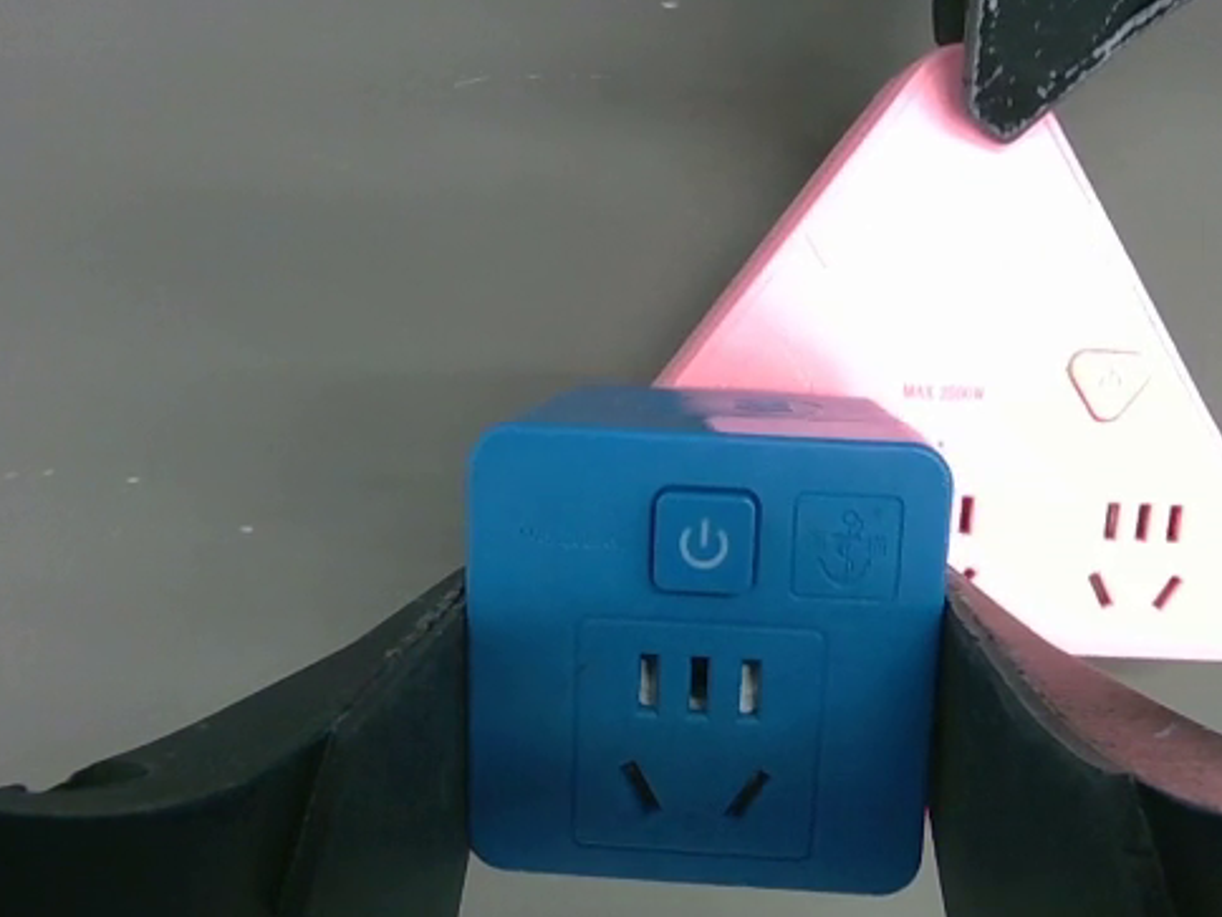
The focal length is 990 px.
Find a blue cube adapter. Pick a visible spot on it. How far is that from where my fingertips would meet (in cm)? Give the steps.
Where the fingertips would meet: pixel (700, 591), depth ~ 14.9 cm
Blue cube adapter: pixel (695, 637), depth ~ 11.8 cm
Forward = object depth - fingertip depth = 11.8 - 14.9 = -3.1 cm
Right of the fingertips ~ -0.1 cm
Down from the fingertips ~ 0.2 cm
Total distance = sqrt(forward**2 + right**2 + down**2) = sqrt((-3.1)**2 + (-0.1)**2 + 0.2**2) = 3.1 cm
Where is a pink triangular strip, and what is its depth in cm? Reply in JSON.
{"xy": [1059, 463], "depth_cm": 18.8}
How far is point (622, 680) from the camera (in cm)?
12.0
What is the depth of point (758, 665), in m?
0.119
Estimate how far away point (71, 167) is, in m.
0.217
